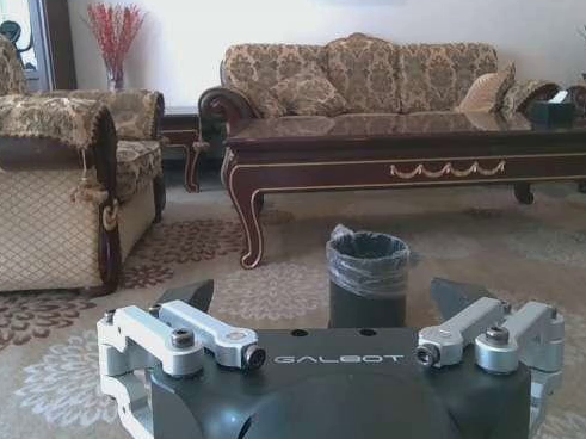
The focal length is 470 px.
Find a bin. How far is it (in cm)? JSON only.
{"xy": [369, 274], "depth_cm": 121.0}
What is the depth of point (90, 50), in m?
3.550
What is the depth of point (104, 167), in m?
1.542
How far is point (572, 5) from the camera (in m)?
3.775
